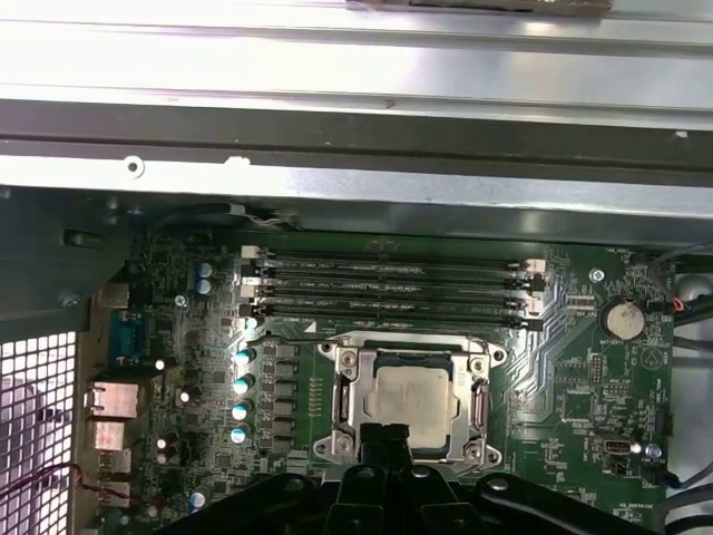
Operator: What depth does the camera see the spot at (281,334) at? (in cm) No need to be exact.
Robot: Somewhere near 24 cm.
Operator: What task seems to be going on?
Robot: The gripper seems to be working on the processor or its socket on a motherboard.
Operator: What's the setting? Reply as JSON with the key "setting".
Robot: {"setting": "inside an open metal computer case"}
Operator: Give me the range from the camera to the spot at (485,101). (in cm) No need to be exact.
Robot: The spot at (485,101) sits about 27 cm away.
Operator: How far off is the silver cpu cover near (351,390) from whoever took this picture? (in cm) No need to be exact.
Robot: Somewhere near 23 cm.
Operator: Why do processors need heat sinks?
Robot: They carry away the heat a processor makes so that it doesn't overheat.
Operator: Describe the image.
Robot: A dark gripper reaches toward a processor in its socket on a green motherboard, inside a metal computer case with memory slots and a round coin battery.
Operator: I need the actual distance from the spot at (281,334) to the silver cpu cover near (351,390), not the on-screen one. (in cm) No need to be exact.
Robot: Best guess: 5 cm.
